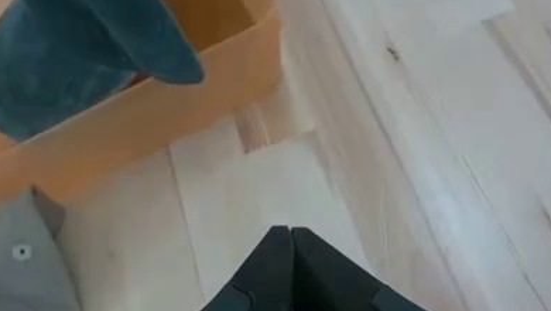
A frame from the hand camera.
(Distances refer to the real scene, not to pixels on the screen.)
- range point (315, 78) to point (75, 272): 184 mm
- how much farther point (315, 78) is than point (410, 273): 53 mm
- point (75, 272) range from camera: 260 mm
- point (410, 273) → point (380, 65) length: 121 mm
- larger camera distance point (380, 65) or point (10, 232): point (380, 65)
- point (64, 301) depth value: 241 mm
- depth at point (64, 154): 244 mm
